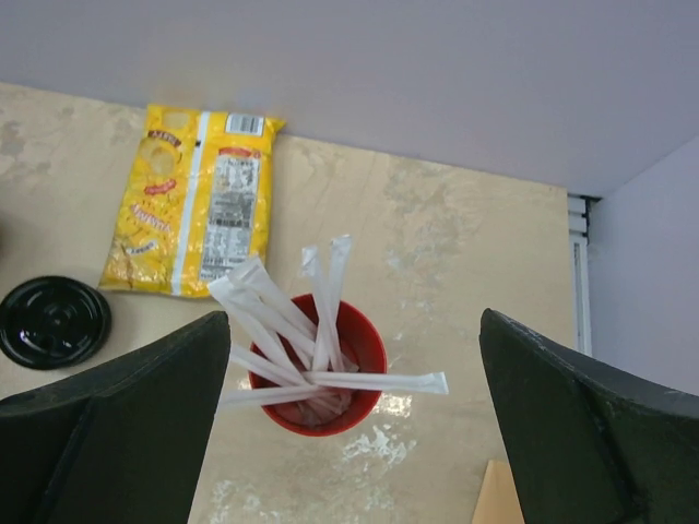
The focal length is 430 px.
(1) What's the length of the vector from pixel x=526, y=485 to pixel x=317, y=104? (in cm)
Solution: 47.1 cm
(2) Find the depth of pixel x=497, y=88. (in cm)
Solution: 44.4 cm
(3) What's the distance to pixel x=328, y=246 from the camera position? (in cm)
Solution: 51.8 cm
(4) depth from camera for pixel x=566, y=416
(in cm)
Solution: 8.8 cm
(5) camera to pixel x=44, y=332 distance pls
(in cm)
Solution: 41.6 cm
